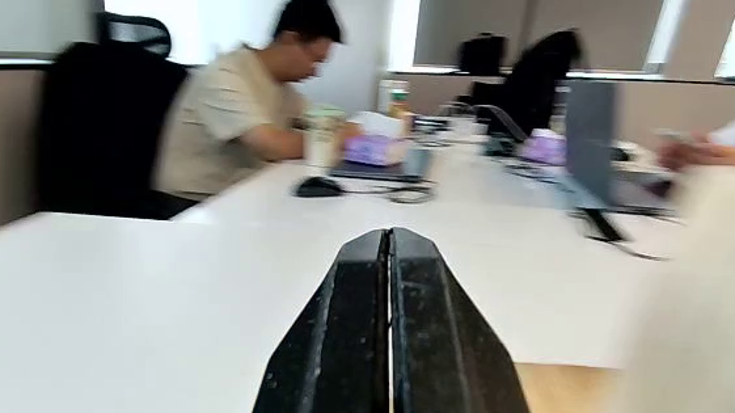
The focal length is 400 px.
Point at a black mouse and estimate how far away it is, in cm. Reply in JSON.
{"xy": [311, 188], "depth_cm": 77.6}
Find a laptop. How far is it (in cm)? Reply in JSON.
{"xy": [413, 169], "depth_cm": 94.3}
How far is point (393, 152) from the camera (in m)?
0.994
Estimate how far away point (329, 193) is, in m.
0.779
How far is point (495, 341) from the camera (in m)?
0.064
